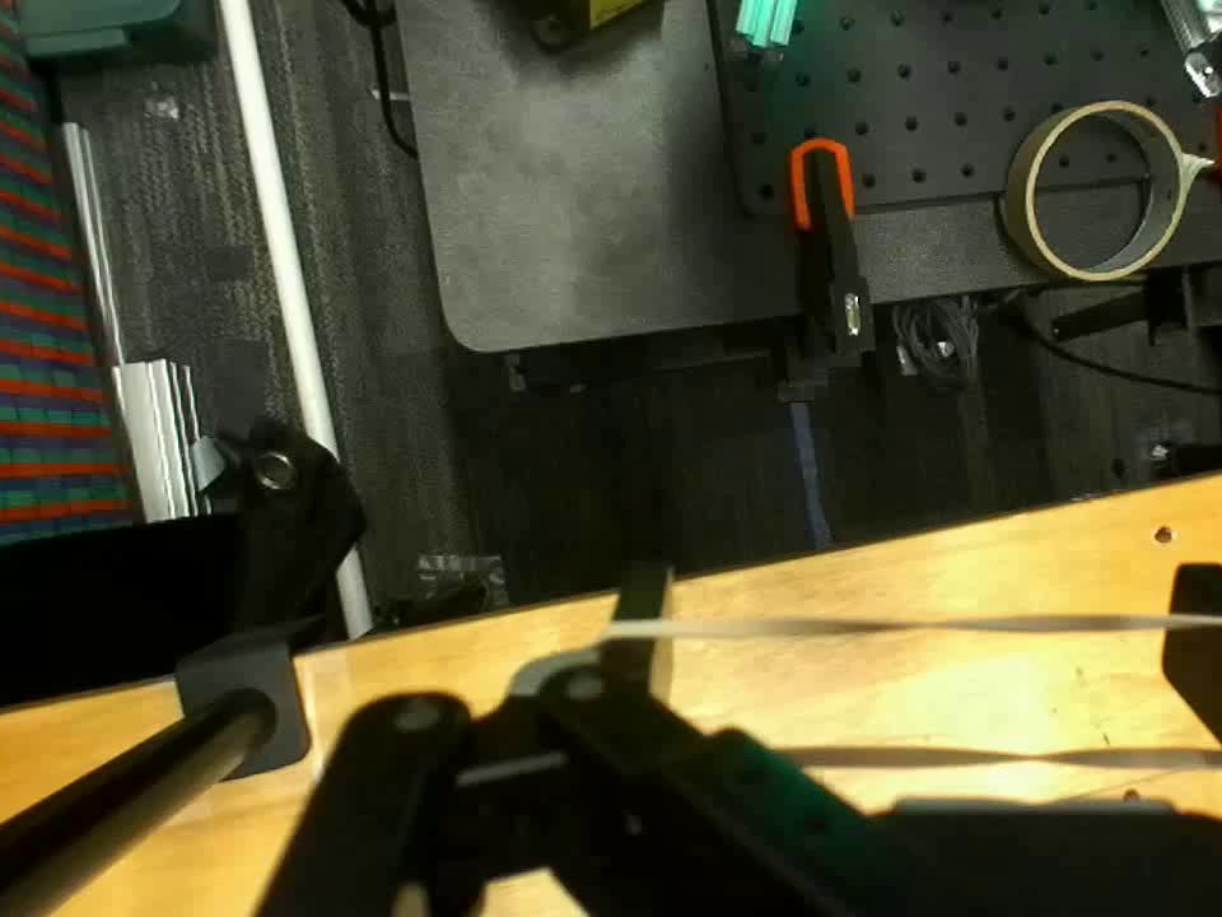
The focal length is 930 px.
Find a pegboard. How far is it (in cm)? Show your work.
Location: (931, 111)
Opposite edges: (724, 112), (1188, 78)
Apparent size = sqrt((1188 - 724)**2 + (112 - 78)**2) = 465 px
True size ~ 26.0 cm
Depth = focal length * true size / apparent size = 930 * 26.0 / 465 = 52.0 cm
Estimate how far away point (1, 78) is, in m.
1.02
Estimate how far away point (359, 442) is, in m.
1.19
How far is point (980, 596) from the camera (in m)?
0.46
